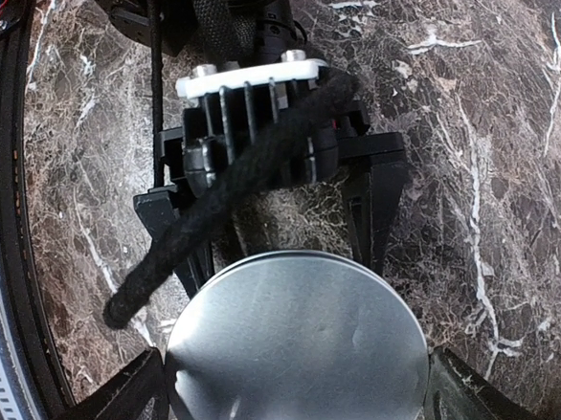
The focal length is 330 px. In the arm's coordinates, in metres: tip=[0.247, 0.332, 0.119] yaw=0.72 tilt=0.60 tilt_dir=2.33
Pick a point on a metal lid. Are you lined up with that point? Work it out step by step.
Metal lid: pixel (298, 341)
Going straight down, the gripper lands at: (295, 369)
Error right in the image ≈ 0.001 m
Error up in the image ≈ 0.011 m
Image right, in the arm's axes = (cos(yaw), sin(yaw)) = (cos(0.72), sin(0.72)) = (0.752, 0.659)
Image up, in the arm's axes = (-sin(yaw), cos(yaw)) = (-0.659, 0.752)
Move = error right × image right + error up × image up = 0.001 × (0.752, 0.659) + 0.011 × (-0.659, 0.752) = (-0.006, 0.009) m
Target = tip + move = (0.247, 0.332) + (-0.006, 0.009) = (0.241, 0.341) m
Distance to move = √((-0.006)² + 0.009²) = 0.011 m
Lined up (within 0.02 m)? 0.011 < 0.02, so yes
